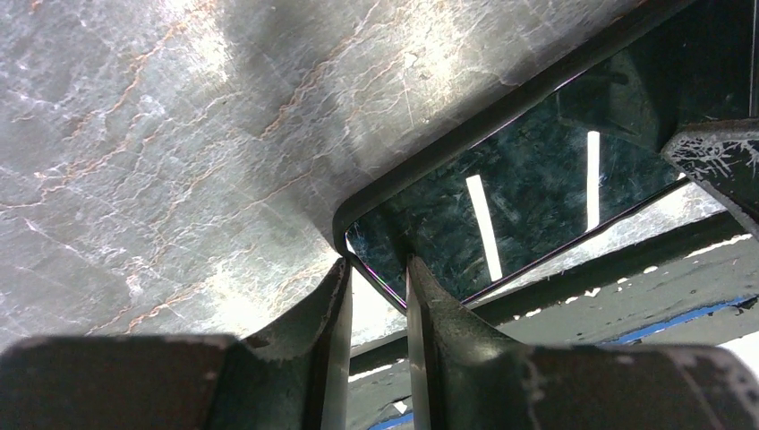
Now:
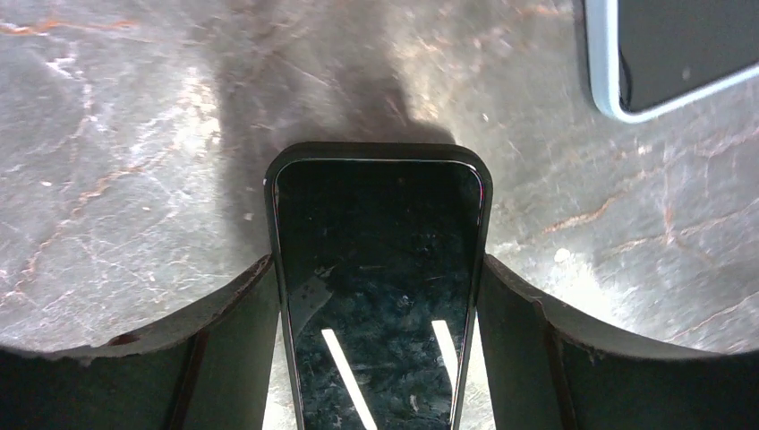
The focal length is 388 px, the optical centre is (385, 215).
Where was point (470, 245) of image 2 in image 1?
moved
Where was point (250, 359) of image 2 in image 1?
on the gripper
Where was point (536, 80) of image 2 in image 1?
out of view
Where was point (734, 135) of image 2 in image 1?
out of view
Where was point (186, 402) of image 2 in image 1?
on the gripper
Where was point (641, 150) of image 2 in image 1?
out of view
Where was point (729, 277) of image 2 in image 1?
out of view
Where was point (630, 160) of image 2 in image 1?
out of view
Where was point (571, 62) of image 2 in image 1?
out of view
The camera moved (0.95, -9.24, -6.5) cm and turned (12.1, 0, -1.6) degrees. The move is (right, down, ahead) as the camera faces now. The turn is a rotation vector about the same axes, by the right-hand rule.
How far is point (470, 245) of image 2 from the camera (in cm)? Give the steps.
Same point in image 1: it moved, so can't triangulate
Depth ≈ 13.6 cm
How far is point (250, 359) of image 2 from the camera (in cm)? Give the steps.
Same point in image 1: it moves with the camera, so can't triangulate
Depth ≈ 10.6 cm
